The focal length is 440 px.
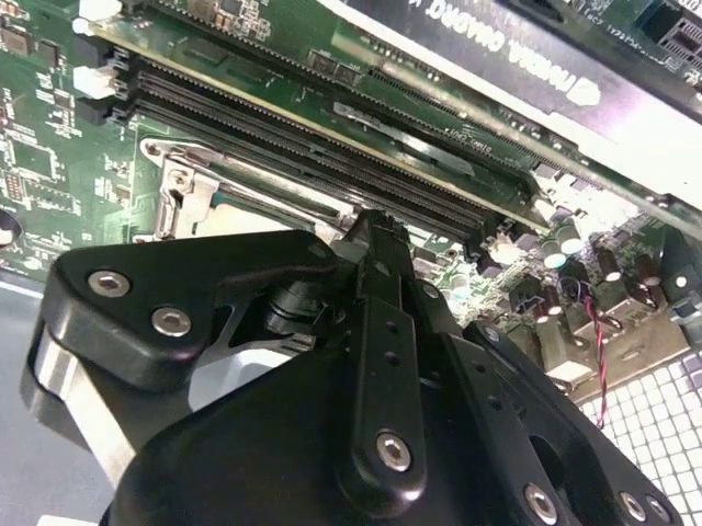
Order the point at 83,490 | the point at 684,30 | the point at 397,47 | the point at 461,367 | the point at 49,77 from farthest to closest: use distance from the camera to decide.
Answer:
the point at 83,490 > the point at 49,77 > the point at 684,30 > the point at 461,367 > the point at 397,47

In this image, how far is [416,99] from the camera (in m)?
0.138

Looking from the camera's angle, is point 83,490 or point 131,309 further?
point 83,490

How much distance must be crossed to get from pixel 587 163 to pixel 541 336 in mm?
160

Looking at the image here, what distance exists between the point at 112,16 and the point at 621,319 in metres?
0.212

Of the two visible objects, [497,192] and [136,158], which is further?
[136,158]

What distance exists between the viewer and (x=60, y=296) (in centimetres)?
6.5

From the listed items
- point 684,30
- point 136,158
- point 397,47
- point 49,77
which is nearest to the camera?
point 397,47

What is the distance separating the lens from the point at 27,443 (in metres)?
0.191

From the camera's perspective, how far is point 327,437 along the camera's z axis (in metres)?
0.068

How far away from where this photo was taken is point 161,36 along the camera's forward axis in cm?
11.2

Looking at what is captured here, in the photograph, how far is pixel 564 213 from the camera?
0.167 metres

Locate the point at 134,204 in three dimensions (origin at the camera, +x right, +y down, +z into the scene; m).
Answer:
(-0.091, -0.024, 0.184)

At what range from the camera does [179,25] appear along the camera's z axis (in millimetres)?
121

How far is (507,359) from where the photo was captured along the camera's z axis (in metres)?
0.108

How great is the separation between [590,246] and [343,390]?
0.479 feet

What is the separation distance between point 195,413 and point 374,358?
0.032 meters

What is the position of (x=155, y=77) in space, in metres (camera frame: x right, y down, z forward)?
(-0.061, -0.058, 0.136)

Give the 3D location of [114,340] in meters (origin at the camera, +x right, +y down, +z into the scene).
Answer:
(-0.035, 0.012, 0.064)

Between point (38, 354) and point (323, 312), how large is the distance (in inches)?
2.38

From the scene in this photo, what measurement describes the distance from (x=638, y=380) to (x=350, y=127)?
0.158m

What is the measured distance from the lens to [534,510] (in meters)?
0.062

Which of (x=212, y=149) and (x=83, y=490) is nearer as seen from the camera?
(x=212, y=149)
